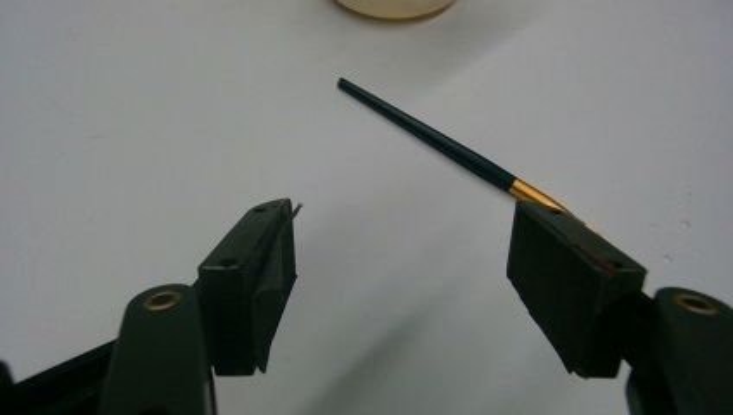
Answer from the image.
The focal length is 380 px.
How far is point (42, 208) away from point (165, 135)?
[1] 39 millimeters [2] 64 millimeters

[2]

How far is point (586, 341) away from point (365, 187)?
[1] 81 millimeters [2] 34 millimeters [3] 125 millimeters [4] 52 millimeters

[3]

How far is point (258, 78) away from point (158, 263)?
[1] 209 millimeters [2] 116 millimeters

[2]

